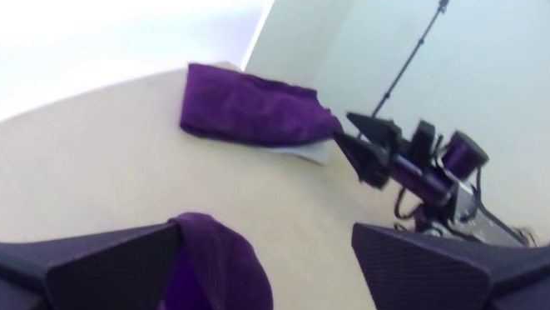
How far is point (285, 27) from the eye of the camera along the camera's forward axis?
123.6cm

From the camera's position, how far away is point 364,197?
1.942 feet

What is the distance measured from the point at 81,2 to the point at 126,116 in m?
0.281

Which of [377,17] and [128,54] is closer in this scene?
[128,54]

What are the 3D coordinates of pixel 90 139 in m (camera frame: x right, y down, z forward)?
(-0.308, -0.026, 0.408)

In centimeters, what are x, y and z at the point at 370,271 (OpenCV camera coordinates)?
(3.4, 4.1, 9.2)

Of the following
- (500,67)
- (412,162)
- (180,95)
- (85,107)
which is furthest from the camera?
(500,67)

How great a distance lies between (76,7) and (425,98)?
5.854ft

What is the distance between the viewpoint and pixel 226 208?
1.404ft

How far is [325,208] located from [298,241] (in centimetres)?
10.8

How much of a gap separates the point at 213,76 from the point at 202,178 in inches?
9.13

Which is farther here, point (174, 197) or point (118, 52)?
point (118, 52)

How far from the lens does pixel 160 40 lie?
0.710 metres

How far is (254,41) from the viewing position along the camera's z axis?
1.112m

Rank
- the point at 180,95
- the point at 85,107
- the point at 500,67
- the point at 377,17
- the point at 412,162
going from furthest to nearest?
1. the point at 377,17
2. the point at 500,67
3. the point at 180,95
4. the point at 85,107
5. the point at 412,162

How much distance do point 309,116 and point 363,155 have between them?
22.6cm

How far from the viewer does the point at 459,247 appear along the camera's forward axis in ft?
0.195

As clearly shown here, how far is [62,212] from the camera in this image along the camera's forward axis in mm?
297

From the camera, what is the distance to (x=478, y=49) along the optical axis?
1293 mm

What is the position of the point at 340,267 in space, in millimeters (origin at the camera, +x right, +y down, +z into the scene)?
(105, 177, 424)

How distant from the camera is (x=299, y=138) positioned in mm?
558

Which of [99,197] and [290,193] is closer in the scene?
[99,197]

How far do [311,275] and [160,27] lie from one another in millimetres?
696
